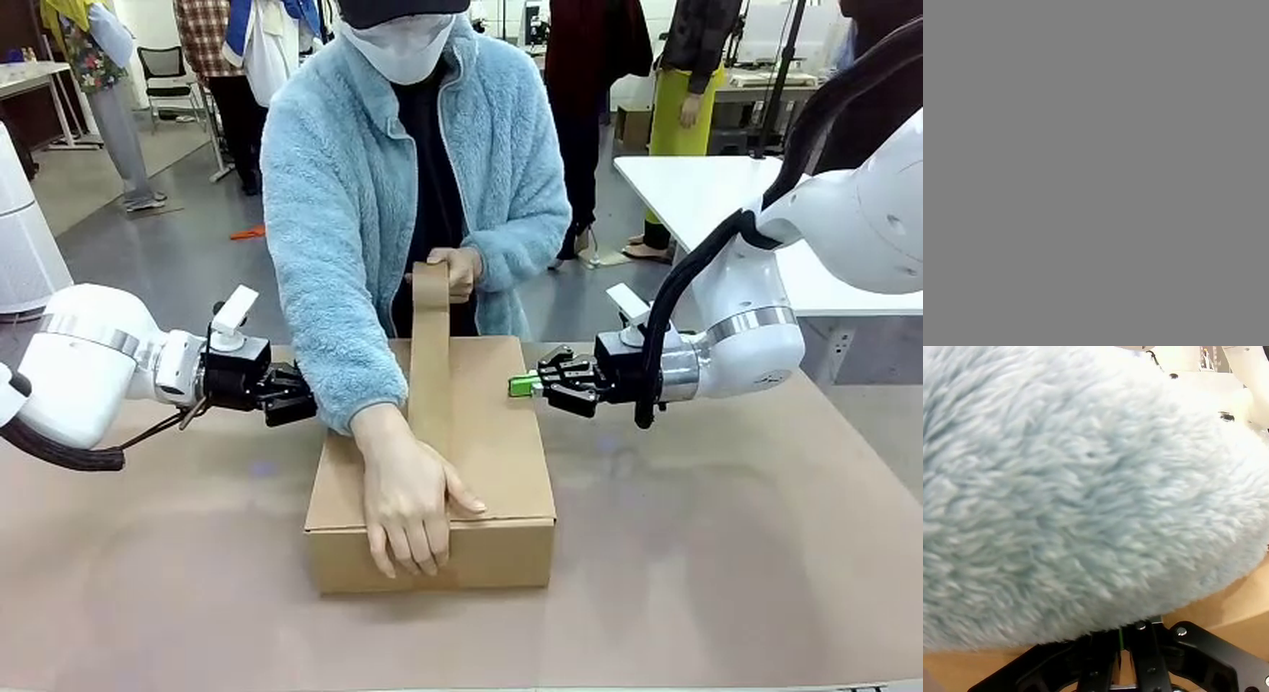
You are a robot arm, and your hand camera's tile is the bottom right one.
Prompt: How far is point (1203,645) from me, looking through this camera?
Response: 8.9 cm

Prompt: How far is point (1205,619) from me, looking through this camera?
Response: 14.5 cm

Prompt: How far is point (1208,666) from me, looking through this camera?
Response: 8.4 cm

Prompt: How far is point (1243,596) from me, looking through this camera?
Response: 15.7 cm

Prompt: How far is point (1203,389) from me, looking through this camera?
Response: 192.3 cm

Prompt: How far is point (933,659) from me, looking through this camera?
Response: 13.6 cm

